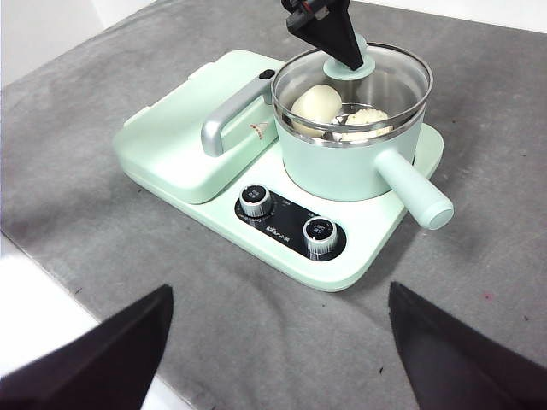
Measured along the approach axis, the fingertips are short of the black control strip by 26.6 centimeters.
